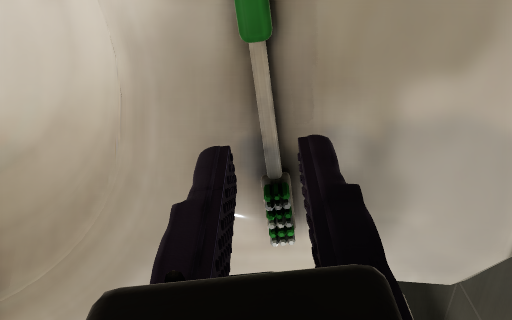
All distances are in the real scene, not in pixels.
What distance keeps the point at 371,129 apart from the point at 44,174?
0.691ft

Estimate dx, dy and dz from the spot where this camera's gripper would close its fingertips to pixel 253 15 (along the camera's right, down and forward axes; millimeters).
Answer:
(-5, -50, -5)

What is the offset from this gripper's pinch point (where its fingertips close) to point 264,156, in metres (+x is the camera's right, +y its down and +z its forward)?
(0.000, -0.002, 0.028)

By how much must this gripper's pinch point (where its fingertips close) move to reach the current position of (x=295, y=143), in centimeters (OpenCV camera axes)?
(1.2, -0.8, 2.5)

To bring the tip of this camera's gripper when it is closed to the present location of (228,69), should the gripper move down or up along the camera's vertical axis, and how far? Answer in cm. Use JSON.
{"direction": "up", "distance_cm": 3.5}

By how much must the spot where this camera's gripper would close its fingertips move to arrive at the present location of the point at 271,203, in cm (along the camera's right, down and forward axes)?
(0.2, 1.6, 1.9)

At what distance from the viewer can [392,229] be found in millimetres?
211

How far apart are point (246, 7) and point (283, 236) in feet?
0.293

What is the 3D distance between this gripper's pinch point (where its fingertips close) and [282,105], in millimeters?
29

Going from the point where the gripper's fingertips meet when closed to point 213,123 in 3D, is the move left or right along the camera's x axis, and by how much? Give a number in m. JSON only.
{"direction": "left", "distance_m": 0.021}

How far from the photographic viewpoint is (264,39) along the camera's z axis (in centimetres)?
16.8

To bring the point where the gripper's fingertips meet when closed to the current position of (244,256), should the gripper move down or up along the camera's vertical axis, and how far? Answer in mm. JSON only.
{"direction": "down", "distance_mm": 43}

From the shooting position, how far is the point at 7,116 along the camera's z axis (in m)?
0.316

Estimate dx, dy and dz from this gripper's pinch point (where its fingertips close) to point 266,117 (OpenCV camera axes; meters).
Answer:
(0.000, -0.017, 0.013)

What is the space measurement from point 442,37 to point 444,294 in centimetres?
54.0

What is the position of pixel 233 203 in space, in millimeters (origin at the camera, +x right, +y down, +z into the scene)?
(-7, 14, 150)

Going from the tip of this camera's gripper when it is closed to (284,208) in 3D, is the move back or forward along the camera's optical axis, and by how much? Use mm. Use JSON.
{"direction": "forward", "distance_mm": 19}

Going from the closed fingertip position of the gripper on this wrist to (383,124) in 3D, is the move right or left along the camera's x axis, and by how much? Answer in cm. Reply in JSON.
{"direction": "right", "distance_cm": 4.7}

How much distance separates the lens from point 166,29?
17.4cm

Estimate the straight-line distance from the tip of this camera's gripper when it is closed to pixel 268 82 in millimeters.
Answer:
30
